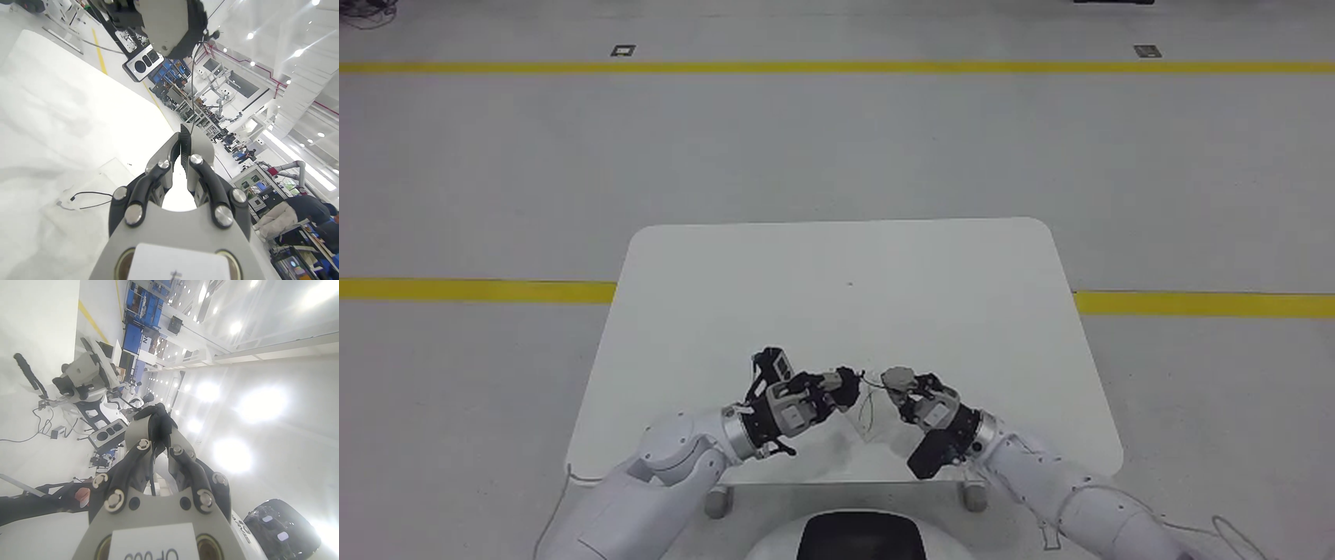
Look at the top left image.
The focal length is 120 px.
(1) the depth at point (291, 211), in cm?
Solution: 210 centimetres.
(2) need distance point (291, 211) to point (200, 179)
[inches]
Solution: Around 124 inches.
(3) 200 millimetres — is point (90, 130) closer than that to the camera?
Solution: No
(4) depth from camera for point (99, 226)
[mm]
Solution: It's roughly 174 millimetres from the lens.
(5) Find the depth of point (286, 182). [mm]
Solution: Its depth is about 3197 millimetres.
